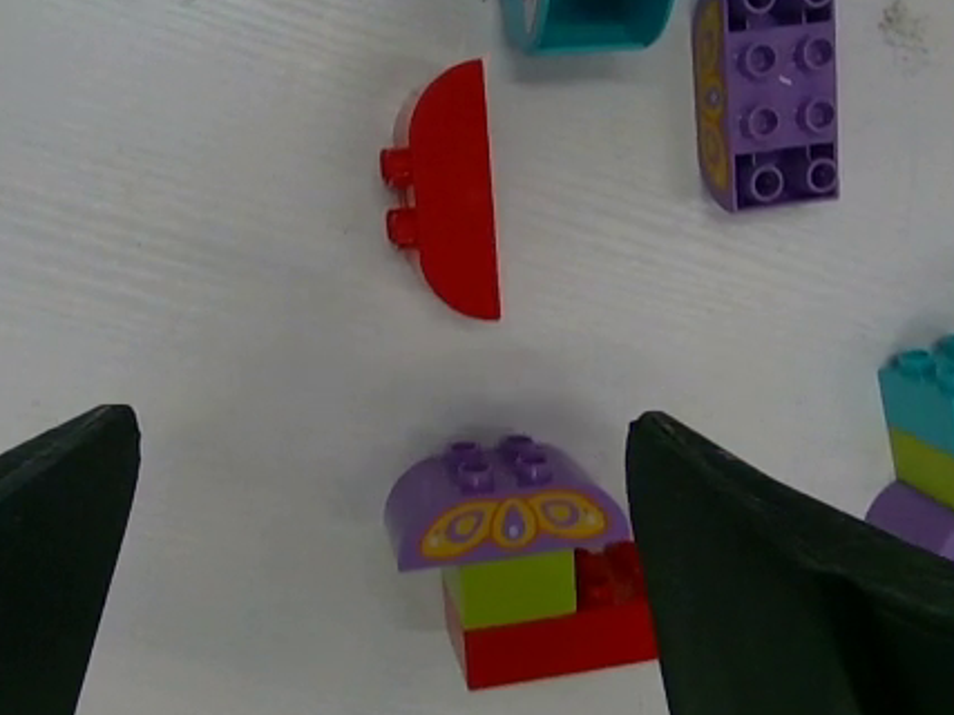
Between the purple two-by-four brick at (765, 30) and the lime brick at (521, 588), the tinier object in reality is the lime brick.
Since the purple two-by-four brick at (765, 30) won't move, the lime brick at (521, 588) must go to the right in the image to meet it.
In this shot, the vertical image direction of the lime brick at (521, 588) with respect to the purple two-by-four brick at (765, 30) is down.
